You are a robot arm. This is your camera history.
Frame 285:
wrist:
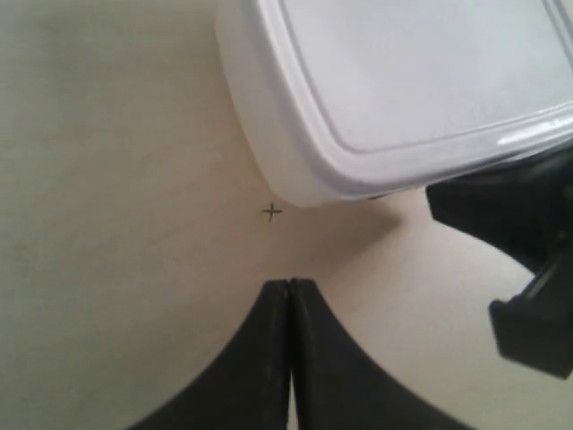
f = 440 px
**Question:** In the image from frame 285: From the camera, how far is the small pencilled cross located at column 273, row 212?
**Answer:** 21.9 cm

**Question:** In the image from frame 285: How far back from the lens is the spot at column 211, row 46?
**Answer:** 23.1 cm

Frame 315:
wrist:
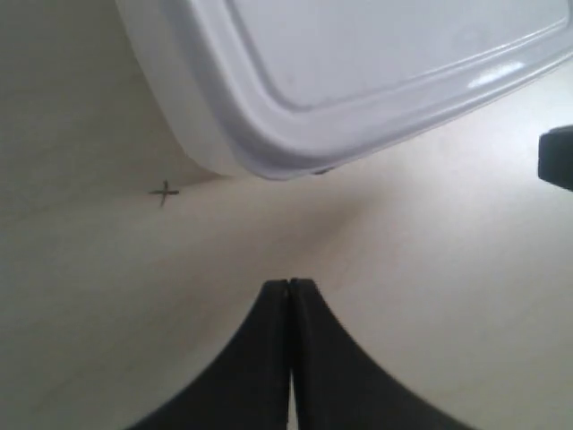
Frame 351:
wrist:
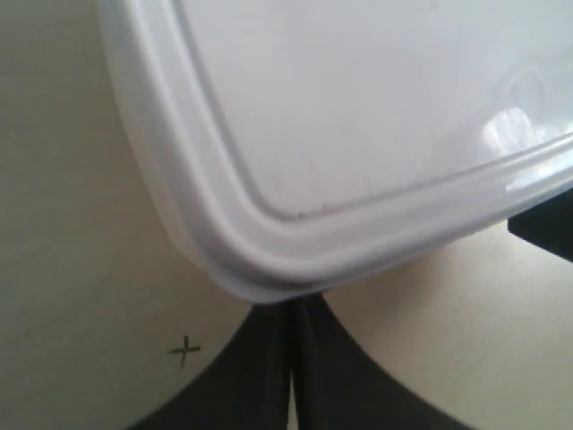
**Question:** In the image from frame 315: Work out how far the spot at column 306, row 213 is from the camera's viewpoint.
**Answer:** 19.2 cm

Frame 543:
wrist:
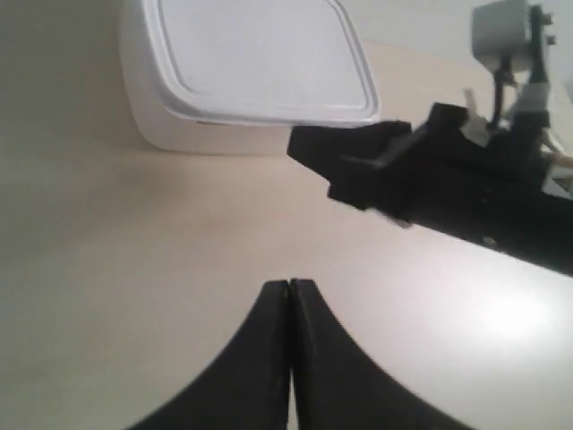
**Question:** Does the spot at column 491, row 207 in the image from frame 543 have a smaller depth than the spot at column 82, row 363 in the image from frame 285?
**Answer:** No

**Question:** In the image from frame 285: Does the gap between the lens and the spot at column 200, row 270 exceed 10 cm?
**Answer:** Yes

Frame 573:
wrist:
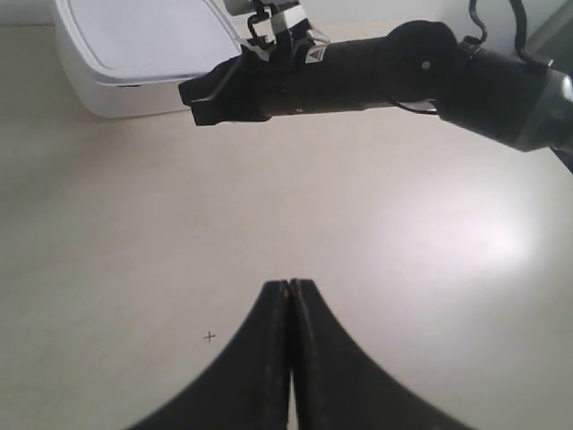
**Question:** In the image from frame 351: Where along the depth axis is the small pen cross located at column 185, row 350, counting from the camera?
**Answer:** 14.7 cm

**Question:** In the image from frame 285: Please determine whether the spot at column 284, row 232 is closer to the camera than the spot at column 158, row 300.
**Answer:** No

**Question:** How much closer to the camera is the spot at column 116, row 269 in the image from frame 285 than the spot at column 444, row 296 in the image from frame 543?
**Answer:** 22.6 cm

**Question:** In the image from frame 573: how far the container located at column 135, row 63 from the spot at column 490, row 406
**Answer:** 49.3 cm

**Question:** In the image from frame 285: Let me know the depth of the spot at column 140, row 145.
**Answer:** 20.3 cm

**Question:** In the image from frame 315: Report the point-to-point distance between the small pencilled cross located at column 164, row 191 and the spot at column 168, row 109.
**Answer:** 3.1 cm

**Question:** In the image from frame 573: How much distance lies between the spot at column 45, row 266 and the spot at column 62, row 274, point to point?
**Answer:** 1.4 cm

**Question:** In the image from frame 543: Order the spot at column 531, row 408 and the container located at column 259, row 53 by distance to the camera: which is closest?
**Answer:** The container located at column 259, row 53

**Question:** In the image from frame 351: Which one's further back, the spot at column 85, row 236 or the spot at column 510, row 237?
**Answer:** The spot at column 510, row 237

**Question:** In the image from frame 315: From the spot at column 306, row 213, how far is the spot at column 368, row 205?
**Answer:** 3.5 cm

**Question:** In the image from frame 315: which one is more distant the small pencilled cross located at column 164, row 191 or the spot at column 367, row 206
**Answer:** The spot at column 367, row 206

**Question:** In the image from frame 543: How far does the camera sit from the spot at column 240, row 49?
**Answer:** 29.8 cm

